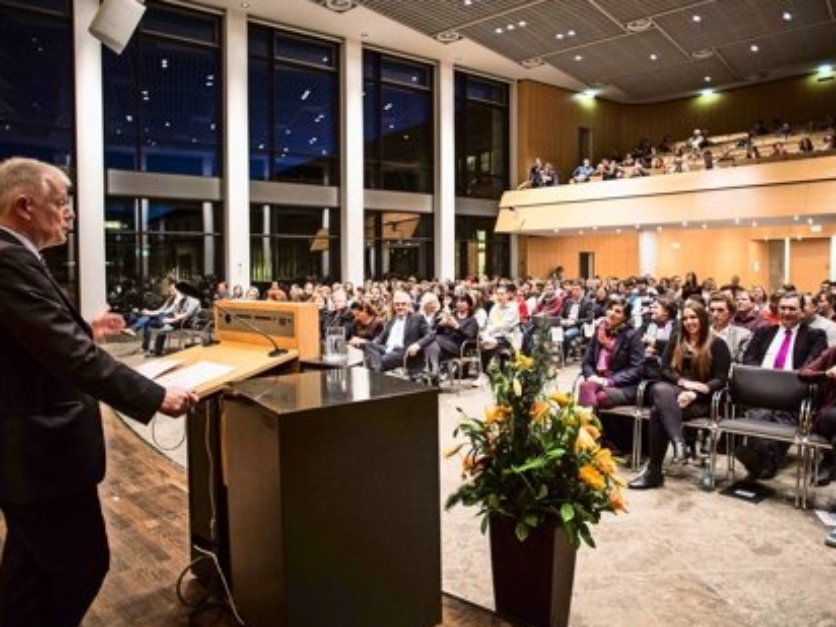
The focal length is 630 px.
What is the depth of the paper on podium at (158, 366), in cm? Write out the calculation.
Edges: (135, 368), (182, 361)
Actual size parallel to the image plane ≈ 15.9 cm
Size in the image = sqrt((182 - 135)^2 + (368 - 361)^2) = 48 px
Depth = focal length * actual size / size in the image = 630 * 15.9 / 48 = 208.7 cm
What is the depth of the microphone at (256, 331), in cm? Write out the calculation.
Edges: (226, 313), (279, 355)
Actual size parallel to the image plane ≈ 24.4 cm
Size in the image = sqrt((279 - 226)^2 + (355 - 313)^2) = 68 px
Depth = focal length * actual size / size in the image = 630 * 24.4 / 68 = 226.1 cm
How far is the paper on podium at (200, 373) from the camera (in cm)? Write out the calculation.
Edges: (164, 386), (228, 365)
Actual size parallel to the image plane ≈ 20.9 cm
Size in the image = sqrt((228 - 164)^2 + (386 - 365)^2) = 67 px
Depth = focal length * actual size / size in the image = 630 * 20.9 / 67 = 196.5 cm
